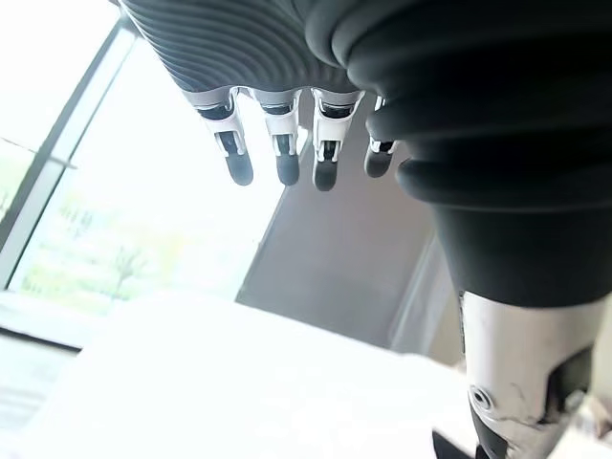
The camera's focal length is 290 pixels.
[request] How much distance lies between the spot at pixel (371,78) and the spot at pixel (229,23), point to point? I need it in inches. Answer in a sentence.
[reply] The spot at pixel (371,78) and the spot at pixel (229,23) sit about 1.5 in from each other.
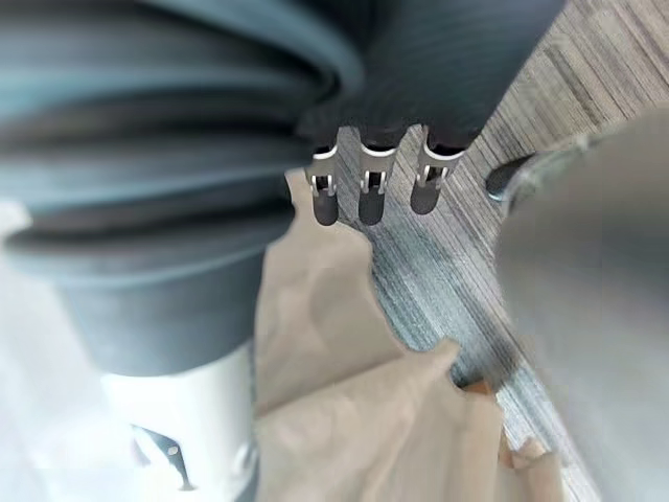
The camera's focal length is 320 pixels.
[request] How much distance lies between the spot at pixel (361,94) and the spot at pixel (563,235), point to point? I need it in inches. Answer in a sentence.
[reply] The spot at pixel (361,94) and the spot at pixel (563,235) sit about 5.2 in from each other.
